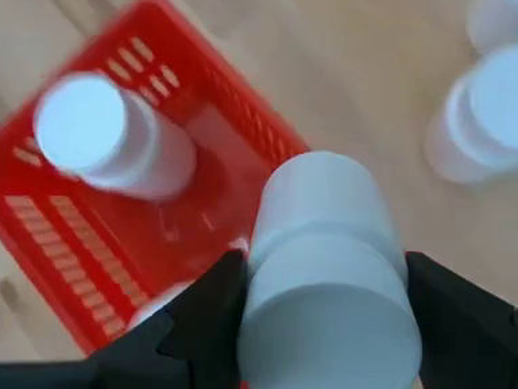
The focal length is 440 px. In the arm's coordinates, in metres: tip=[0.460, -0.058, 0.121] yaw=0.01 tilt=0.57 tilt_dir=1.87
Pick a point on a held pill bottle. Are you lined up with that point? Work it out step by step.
Held pill bottle: pixel (325, 303)
Spot straight below the gripper: (326, 271)
Offset right in the image ≈ 0.003 m
Offset up in the image ≈ -0.006 m
Image right, in the arm's axes = (cos(yaw), sin(yaw)) = (cos(0.01), sin(0.01)) = (1.000, 0.010)
Image up, in the arm's axes = (-sin(yaw), cos(yaw)) = (-0.010, 1.000)
Move = offset right · image right + offset up · image up = 0.003 · (1.000, 0.010) + (-0.006) · (-0.010, 1.000) = (0.003, -0.006) m
New position = tip + move = (0.460, -0.058) + (0.003, -0.006) = (0.463, -0.064) m
Length of the move = √(0.003² + (-0.006)²) = 0.007 m
Lined up (within 0.02 m)? 0.007 < 0.02, so yes
